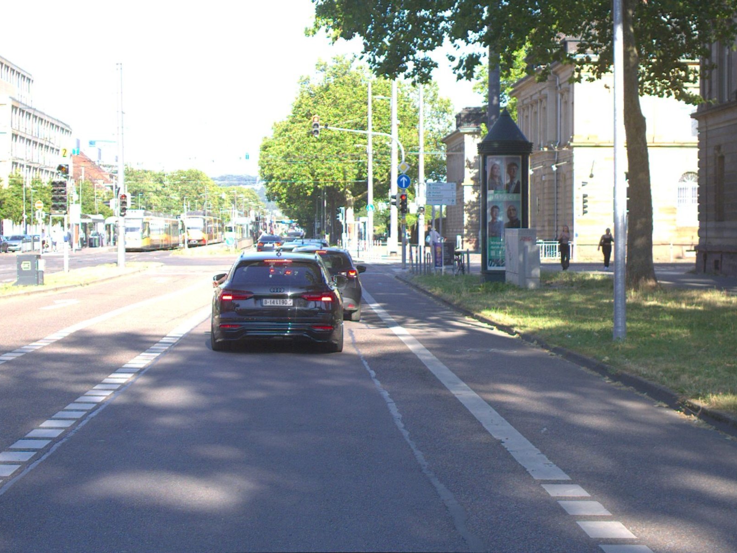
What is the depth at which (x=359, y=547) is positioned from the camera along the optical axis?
826 centimetres

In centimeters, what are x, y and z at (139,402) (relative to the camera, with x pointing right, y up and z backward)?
(-221, -121, -1520)

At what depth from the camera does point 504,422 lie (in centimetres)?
1406

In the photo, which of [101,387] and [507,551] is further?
[101,387]

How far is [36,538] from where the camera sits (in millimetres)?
8279

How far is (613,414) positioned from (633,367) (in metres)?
3.72

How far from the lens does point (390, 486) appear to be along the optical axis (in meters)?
10.3

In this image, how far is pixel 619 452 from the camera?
40.0 ft

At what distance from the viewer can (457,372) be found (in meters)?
19.5

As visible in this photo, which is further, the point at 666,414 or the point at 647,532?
the point at 666,414

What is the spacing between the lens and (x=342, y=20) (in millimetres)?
35984

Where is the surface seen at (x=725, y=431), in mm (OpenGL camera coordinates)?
(3086, -1331, -13680)

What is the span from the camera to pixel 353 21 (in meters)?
36.4

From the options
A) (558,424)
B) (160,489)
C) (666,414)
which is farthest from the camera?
(666,414)

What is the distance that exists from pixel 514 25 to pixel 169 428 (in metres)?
24.0

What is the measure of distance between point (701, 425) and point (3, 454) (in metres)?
6.26

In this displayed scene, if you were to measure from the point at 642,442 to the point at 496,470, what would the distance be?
7.42 feet

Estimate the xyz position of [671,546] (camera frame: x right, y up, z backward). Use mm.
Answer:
(1593, -1408, -8329)

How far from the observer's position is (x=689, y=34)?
39.4 m

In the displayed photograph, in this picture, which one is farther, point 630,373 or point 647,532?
point 630,373

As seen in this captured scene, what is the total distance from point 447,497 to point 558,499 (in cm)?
68

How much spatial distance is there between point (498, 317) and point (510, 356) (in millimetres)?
9430

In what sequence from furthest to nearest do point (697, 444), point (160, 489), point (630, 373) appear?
point (630, 373)
point (697, 444)
point (160, 489)
